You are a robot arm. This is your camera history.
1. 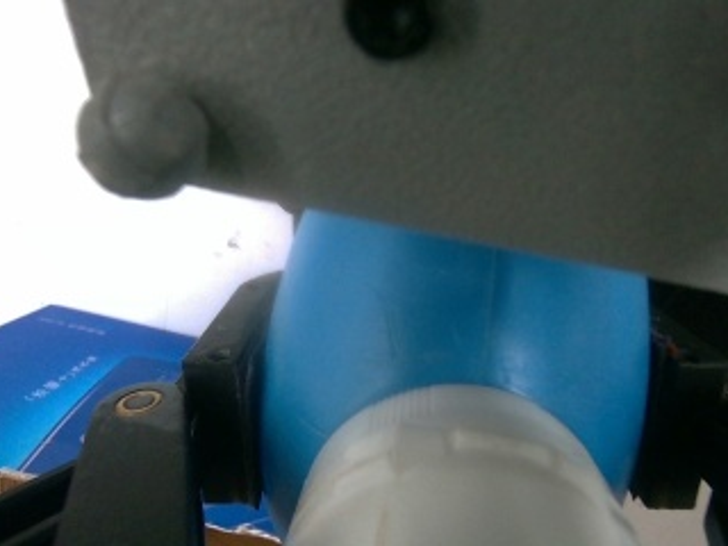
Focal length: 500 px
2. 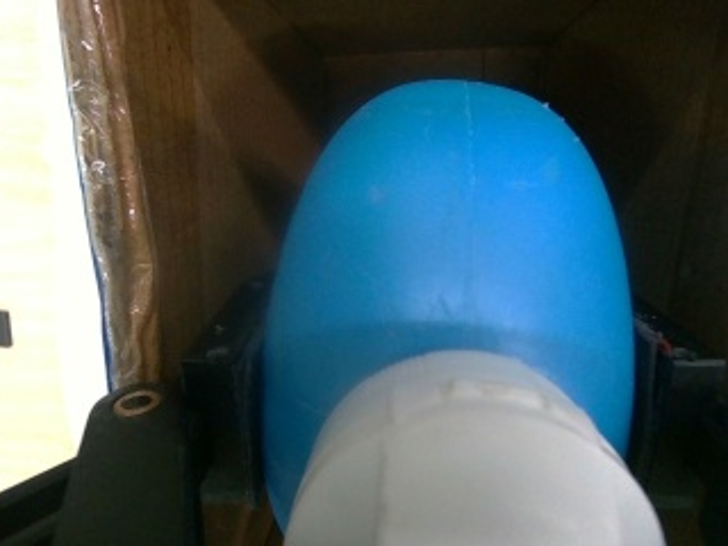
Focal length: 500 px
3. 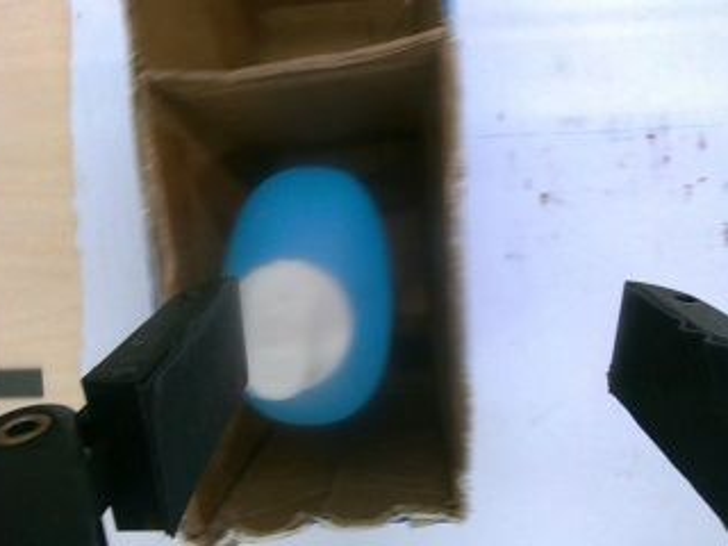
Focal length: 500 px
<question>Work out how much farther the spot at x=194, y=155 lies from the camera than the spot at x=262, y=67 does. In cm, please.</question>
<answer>3.8</answer>
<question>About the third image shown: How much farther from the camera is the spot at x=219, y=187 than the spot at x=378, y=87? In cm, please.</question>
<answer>3.1</answer>
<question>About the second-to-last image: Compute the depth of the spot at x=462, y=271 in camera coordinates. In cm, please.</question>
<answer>6.8</answer>
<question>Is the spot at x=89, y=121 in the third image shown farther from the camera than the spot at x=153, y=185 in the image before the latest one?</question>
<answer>Yes</answer>
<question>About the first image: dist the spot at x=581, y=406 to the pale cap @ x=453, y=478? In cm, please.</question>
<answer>2.7</answer>
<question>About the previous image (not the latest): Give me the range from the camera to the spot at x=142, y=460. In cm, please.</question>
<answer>5.8</answer>
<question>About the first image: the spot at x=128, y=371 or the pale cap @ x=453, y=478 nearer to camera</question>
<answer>pale cap @ x=453, y=478</answer>
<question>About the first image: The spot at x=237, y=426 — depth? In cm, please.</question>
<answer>7.5</answer>
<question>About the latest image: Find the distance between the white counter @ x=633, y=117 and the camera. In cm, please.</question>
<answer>30.1</answer>
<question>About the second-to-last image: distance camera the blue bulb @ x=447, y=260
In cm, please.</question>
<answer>6.8</answer>
